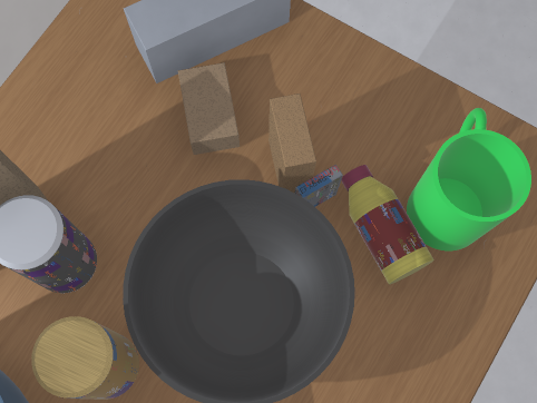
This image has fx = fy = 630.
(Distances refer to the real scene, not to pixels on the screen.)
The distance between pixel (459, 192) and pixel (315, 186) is 16.8 centimetres.
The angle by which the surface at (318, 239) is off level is 68°.
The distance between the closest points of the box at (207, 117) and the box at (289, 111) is 3.2 centimetres.
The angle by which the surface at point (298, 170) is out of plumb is 0°.
